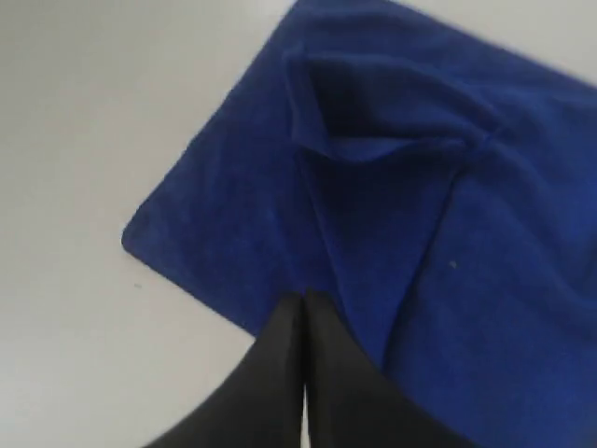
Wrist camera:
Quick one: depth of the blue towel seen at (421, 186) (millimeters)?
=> Its depth is about 331 millimeters.
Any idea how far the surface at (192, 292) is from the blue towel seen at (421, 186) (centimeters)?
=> Just about 18.1 centimeters.
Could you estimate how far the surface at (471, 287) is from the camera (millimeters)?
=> About 309 millimeters.
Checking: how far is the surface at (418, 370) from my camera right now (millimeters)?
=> The surface at (418, 370) sits about 295 millimeters away.
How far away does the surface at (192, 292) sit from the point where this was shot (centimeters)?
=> 33.0 centimeters.
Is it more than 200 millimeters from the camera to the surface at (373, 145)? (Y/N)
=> Y
